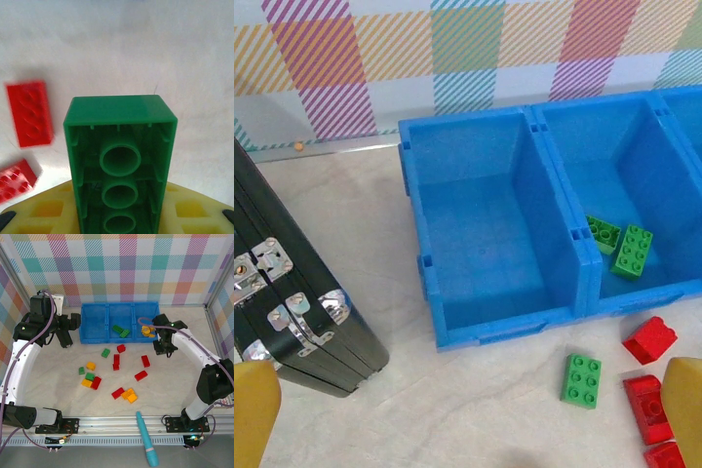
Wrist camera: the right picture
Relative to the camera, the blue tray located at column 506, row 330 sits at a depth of 38.0 centimetres.
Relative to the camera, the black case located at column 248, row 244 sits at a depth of 23.0 centimetres.
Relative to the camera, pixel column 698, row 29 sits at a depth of 53.0 centimetres.
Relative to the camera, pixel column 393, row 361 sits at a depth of 41.0 centimetres.
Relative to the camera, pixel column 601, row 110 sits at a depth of 45.6 centimetres.
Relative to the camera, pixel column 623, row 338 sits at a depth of 43.3 centimetres.
